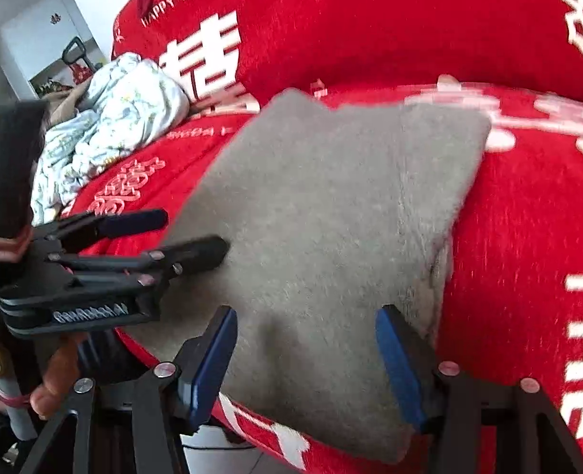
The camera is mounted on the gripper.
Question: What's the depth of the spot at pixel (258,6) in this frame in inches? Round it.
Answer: The estimated depth of the spot at pixel (258,6) from the camera is 19in.

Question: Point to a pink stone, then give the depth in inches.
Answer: I can't see the pink stone here.

